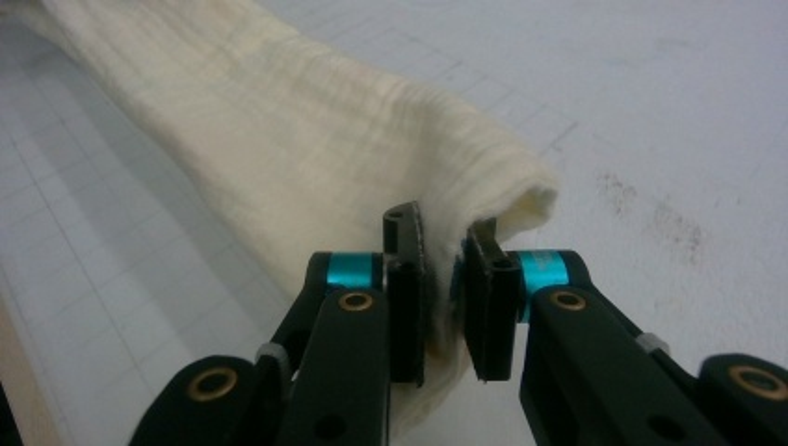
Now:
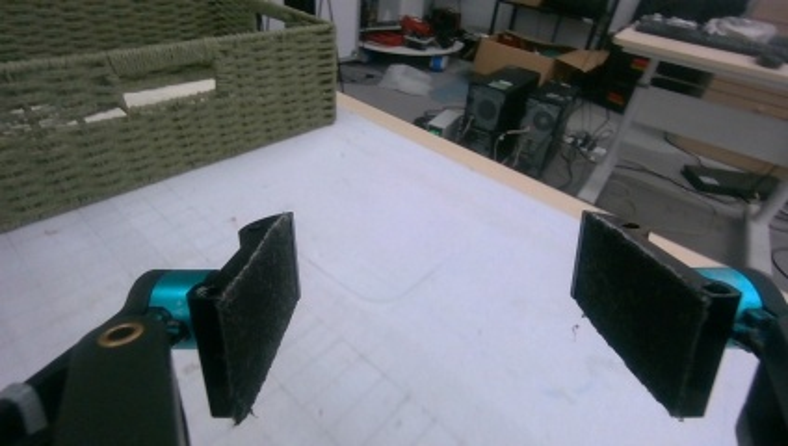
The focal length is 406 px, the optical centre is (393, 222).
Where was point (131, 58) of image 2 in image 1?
out of view
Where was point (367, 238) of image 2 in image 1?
out of view
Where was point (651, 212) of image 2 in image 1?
hidden
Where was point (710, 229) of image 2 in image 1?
out of view
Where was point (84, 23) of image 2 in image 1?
out of view
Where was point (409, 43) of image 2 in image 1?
out of view
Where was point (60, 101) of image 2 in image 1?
out of view
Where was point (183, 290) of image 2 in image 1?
on the gripper
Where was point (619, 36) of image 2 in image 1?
out of view
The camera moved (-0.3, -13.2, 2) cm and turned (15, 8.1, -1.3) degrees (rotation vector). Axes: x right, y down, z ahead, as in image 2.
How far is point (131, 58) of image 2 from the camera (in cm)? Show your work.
Same point in image 1: out of view, so can't triangulate
Depth ≈ 32.7 cm
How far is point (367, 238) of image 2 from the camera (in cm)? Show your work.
Same point in image 1: out of view, so can't triangulate
Depth ≈ 35.1 cm
